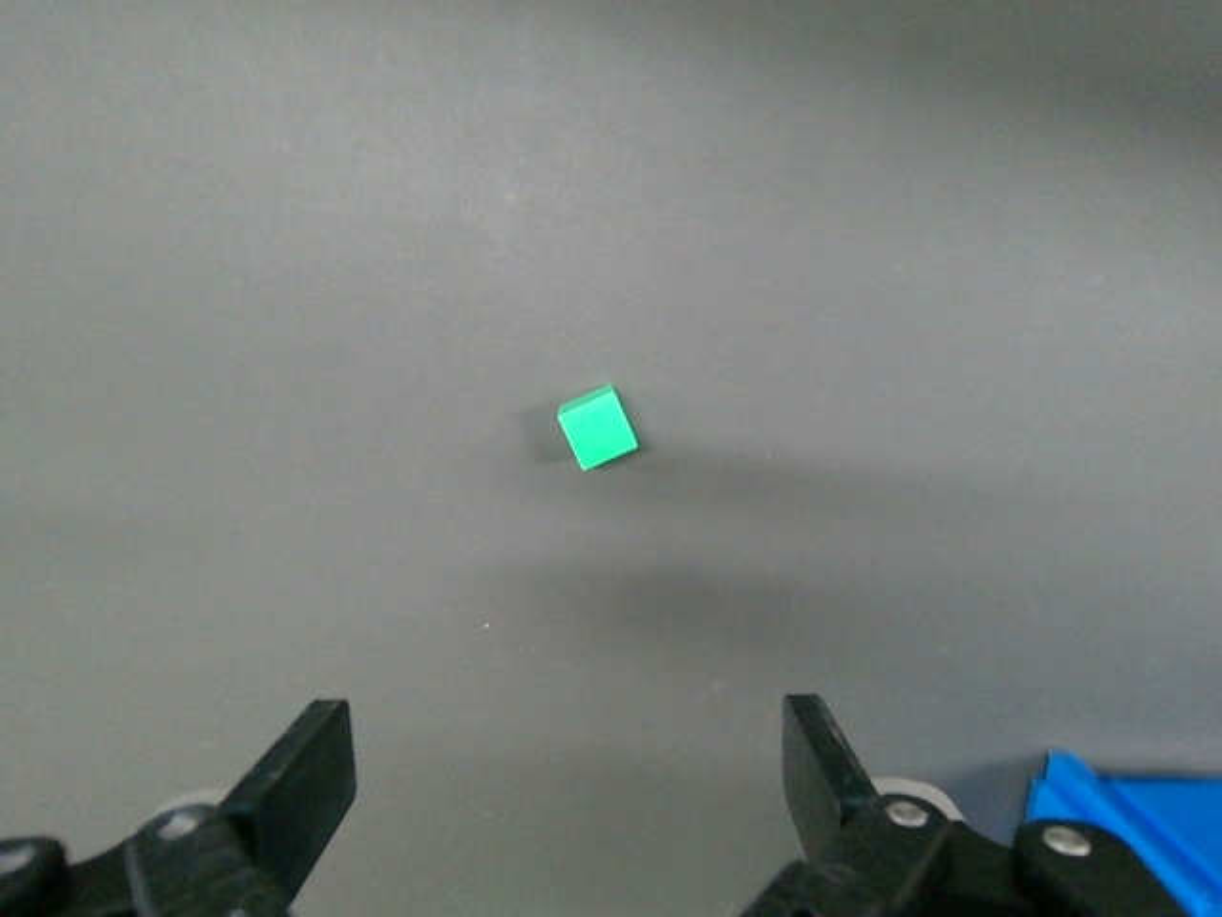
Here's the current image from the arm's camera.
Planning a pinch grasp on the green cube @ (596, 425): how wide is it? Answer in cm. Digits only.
3.6
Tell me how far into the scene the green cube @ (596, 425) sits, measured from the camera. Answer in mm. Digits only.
423
